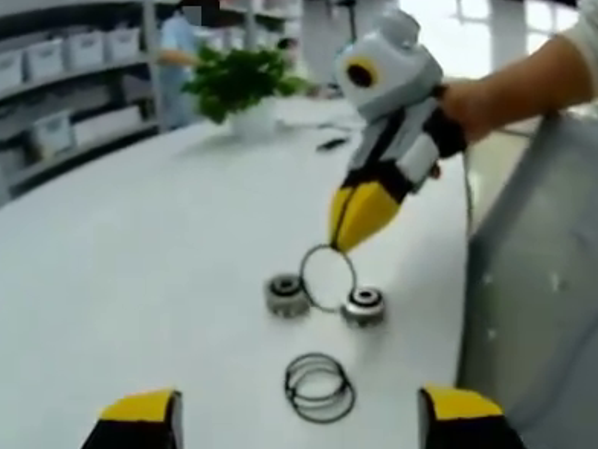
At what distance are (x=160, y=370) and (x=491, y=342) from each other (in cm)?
27.9

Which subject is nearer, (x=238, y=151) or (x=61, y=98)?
(x=238, y=151)

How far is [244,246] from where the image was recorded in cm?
39.3

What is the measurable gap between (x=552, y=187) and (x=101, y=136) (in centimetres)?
270.9

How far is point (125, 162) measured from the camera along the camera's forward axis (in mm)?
909

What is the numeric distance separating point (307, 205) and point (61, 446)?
43.7 centimetres

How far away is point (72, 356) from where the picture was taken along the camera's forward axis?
0.228m

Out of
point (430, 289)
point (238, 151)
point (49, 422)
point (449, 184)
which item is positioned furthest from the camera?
point (238, 151)

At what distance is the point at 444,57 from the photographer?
4.367 meters

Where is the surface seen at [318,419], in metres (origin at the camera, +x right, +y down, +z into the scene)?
(0.013, 0.127, 0.185)

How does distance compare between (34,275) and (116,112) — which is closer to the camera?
(34,275)

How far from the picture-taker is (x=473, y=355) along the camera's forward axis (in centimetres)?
23.7

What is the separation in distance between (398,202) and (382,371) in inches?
4.87

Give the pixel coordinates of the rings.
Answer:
(319, 388)

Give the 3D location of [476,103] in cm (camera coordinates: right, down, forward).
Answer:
(15.9, -11.1, 24.5)

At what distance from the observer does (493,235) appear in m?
0.343

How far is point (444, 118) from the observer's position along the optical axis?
219 mm

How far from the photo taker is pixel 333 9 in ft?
6.185
